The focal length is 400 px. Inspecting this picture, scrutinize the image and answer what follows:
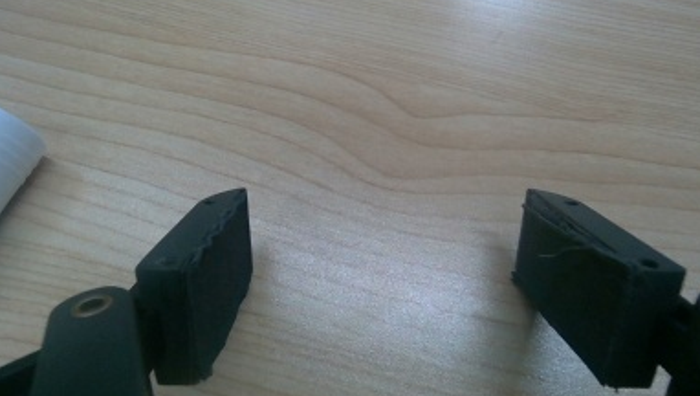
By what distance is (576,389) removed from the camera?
9.4cm

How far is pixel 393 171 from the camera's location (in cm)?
12.1

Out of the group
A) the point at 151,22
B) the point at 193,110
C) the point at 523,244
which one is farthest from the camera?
the point at 151,22

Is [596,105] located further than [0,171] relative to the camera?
Yes

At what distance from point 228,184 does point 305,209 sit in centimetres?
2.5

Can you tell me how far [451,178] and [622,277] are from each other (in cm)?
6.2

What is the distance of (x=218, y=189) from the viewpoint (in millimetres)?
118

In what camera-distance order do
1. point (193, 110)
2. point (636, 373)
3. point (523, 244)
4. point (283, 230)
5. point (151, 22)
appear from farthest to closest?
point (151, 22)
point (193, 110)
point (283, 230)
point (523, 244)
point (636, 373)

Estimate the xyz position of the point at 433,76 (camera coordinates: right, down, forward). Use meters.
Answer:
(0.029, -0.043, 0.140)

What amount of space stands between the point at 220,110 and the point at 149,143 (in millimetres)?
25

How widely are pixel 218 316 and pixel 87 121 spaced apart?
0.097 meters

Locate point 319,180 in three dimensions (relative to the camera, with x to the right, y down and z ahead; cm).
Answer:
(-0.9, -0.5, 12.0)

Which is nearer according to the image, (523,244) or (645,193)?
(523,244)

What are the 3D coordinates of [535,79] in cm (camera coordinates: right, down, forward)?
(6.6, -4.2, 14.0)

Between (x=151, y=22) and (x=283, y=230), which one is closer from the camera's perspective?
(x=283, y=230)

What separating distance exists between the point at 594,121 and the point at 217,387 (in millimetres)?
138

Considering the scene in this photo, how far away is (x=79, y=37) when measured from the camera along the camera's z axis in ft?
0.490

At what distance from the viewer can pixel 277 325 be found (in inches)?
3.92

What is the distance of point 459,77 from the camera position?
140mm

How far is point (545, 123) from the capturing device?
0.131m

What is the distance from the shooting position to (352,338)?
98 mm

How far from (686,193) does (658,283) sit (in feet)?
0.268

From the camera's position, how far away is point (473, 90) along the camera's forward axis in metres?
0.137
